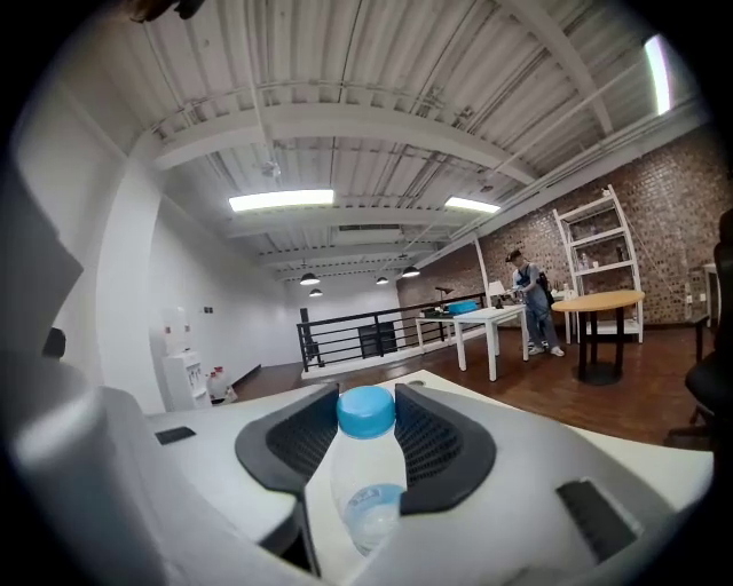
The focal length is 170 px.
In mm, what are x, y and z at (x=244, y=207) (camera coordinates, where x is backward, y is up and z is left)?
(-1619, 1033, 1421)

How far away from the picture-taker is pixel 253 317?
357.9 centimetres

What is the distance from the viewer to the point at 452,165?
7.129ft

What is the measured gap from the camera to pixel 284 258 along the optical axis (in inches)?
178.72

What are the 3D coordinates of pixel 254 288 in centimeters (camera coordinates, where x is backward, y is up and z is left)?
(-385.9, 20.4, 280.8)

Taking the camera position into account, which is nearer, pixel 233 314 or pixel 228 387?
pixel 228 387

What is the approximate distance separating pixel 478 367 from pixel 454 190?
3.180 m

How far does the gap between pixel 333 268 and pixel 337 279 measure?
16.12 inches

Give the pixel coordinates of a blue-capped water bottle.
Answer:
[367,482]

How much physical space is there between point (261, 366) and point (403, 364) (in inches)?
124.81

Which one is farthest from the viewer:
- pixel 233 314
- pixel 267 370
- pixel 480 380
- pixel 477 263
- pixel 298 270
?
pixel 298 270

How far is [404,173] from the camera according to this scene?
7.706 ft

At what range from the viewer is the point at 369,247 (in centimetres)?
507.2

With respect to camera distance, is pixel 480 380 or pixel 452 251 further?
pixel 452 251

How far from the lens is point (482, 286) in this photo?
4.134 m

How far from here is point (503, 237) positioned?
331.7cm

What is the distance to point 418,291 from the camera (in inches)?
249.17

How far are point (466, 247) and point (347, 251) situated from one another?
344.4 cm
